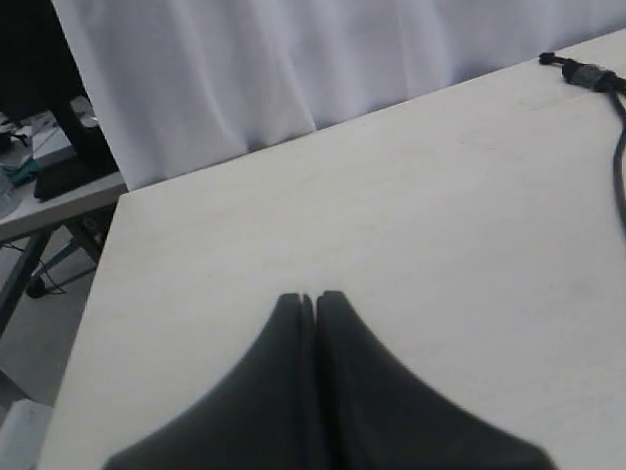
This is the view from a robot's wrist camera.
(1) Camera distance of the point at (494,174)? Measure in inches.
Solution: 19.3 inches
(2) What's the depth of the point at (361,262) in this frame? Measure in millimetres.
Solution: 444 millimetres
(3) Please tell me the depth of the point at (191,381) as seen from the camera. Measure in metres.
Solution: 0.392 metres
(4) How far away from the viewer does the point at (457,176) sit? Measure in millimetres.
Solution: 504 millimetres
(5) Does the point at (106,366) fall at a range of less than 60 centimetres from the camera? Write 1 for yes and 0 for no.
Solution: 1
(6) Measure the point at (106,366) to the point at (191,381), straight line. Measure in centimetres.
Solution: 8.9 centimetres
